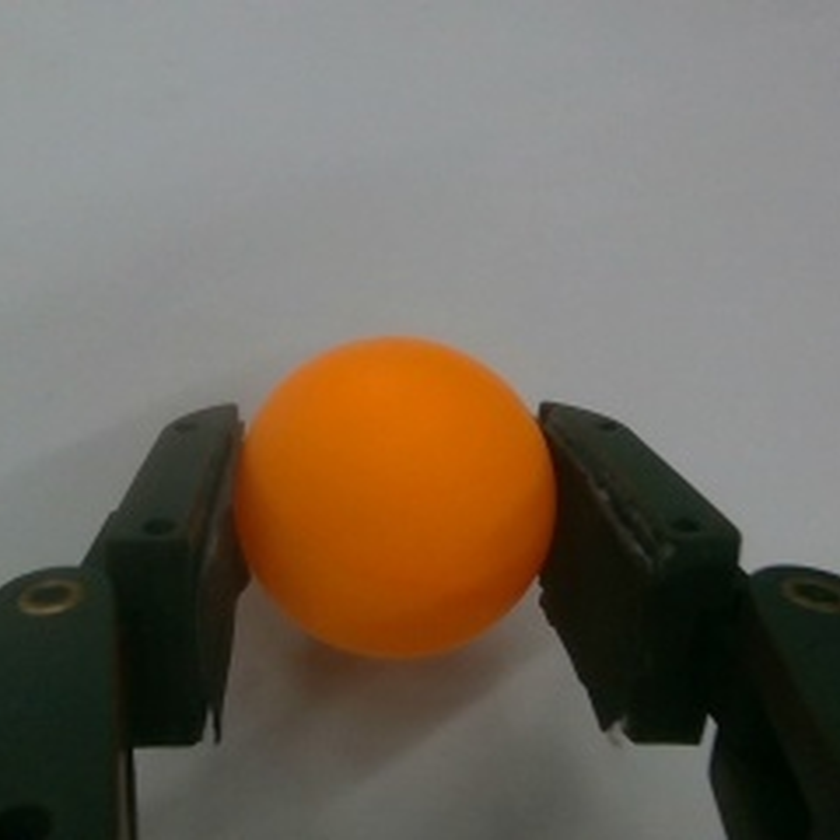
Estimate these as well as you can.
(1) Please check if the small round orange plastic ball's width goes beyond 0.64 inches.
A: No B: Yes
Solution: B: Yes
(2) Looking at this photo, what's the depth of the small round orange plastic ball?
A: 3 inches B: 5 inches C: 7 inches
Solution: A: 3 inches
